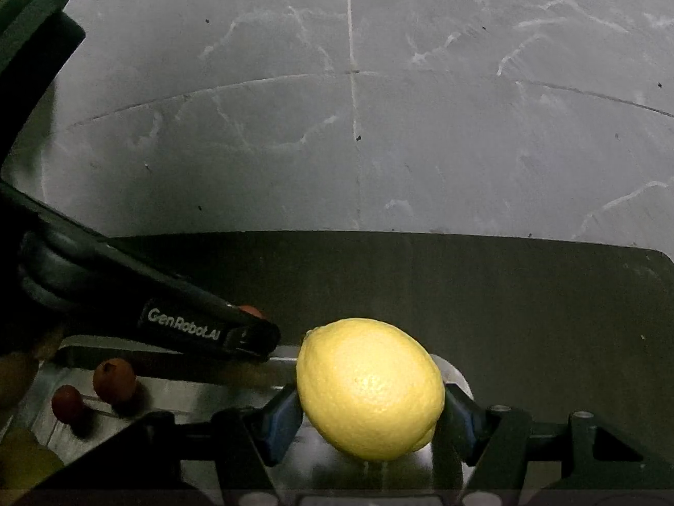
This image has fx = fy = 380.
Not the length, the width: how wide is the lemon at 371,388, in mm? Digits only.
51
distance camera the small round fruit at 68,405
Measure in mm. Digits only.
165
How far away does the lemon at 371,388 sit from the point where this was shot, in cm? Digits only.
11.4
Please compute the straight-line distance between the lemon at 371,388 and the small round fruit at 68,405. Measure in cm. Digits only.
18.8
